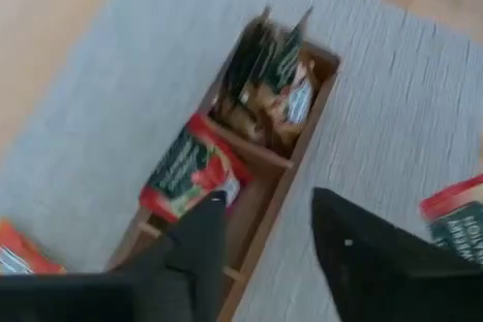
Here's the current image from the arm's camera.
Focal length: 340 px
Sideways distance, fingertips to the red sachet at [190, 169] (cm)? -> left: 3.9cm
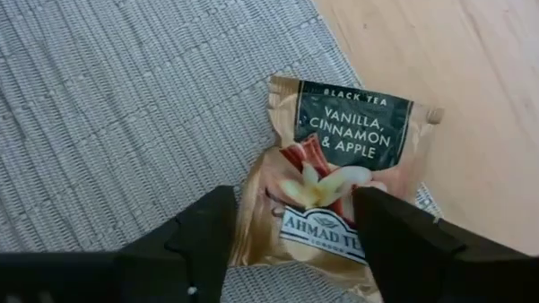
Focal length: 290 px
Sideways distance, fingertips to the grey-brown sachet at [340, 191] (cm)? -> right: 1.4cm
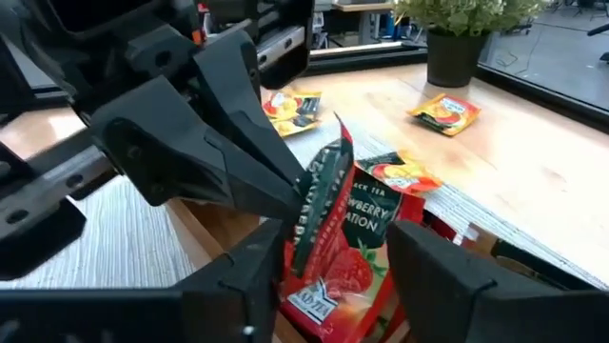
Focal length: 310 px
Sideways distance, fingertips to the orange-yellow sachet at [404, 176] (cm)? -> right: 7.7cm
